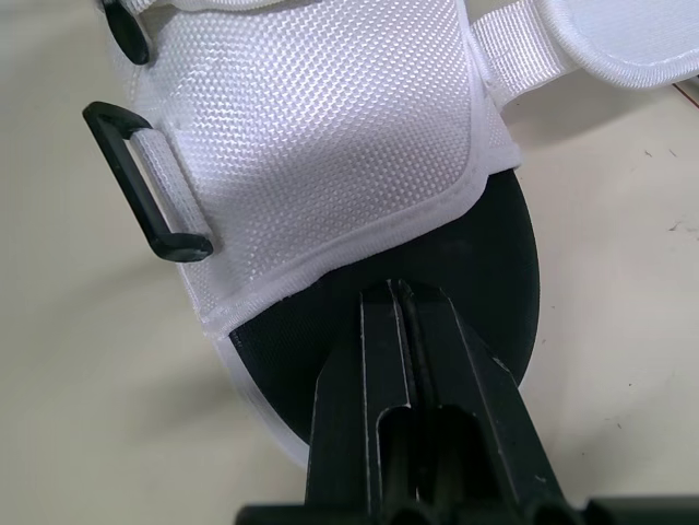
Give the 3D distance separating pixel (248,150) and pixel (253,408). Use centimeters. 6.5 cm.
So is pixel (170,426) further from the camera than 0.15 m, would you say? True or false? False.
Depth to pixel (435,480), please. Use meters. 0.063 m.
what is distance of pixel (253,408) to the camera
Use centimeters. 11.0 cm.
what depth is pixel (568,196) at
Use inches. 5.3 in.
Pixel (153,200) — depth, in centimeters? 9.2 cm.
